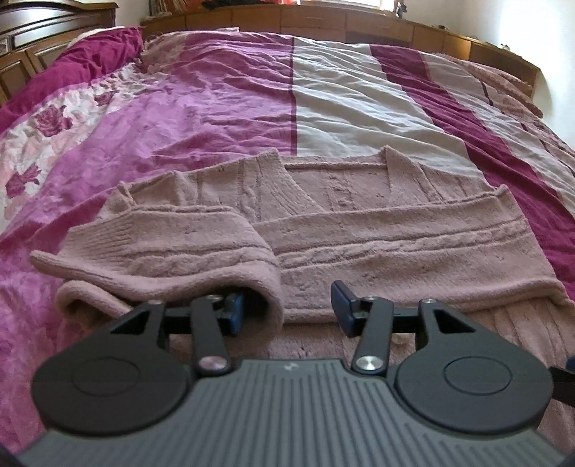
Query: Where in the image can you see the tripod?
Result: not in the image
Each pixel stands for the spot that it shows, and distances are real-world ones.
Query: I'd like to know the distance between point (x=302, y=146) and point (x=83, y=179).
Result: ~32.1 centimeters
Query: Estimate the distance between the camera and the striped bedspread located at (x=230, y=107).
Result: ~47.0 centimeters
